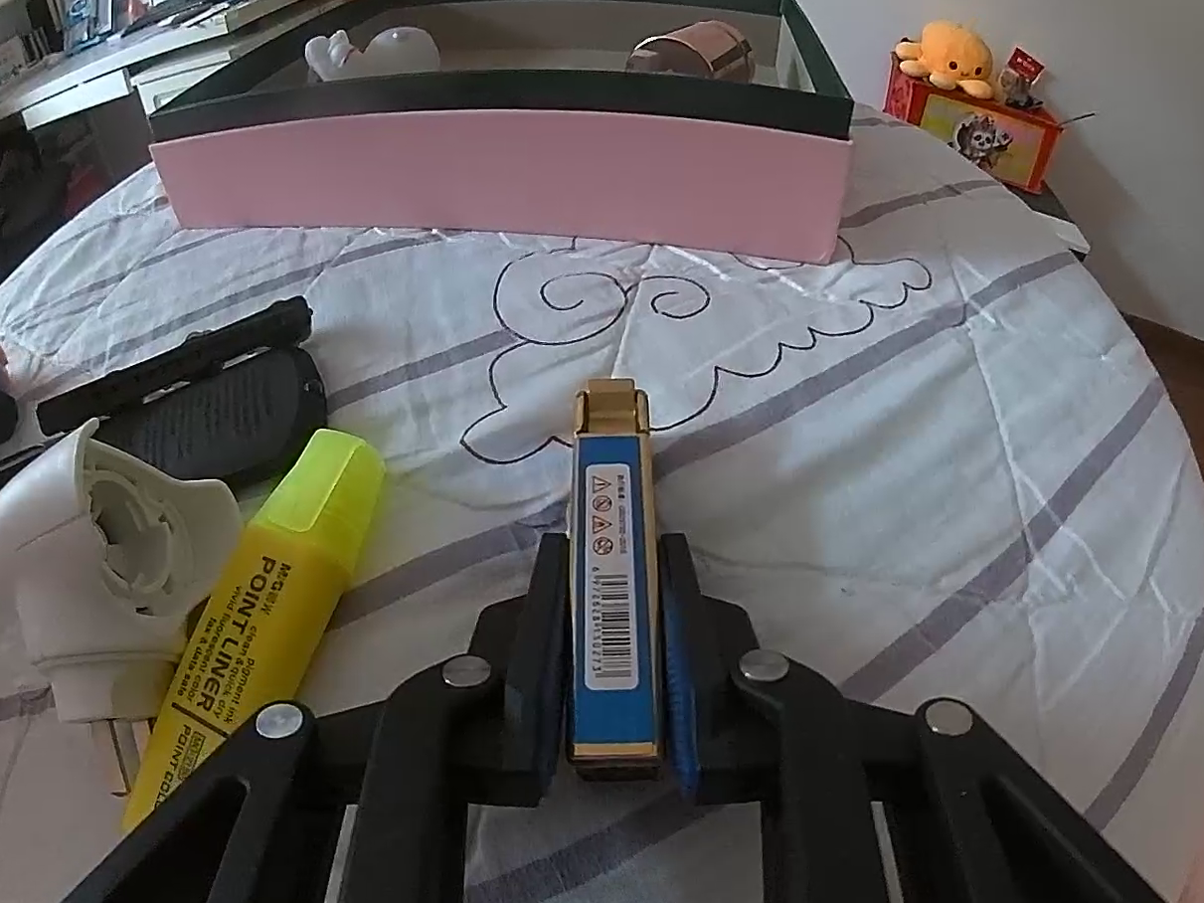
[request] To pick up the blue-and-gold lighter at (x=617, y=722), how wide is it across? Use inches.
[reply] About 0.6 in.
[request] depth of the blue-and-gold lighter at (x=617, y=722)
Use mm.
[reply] About 81 mm.
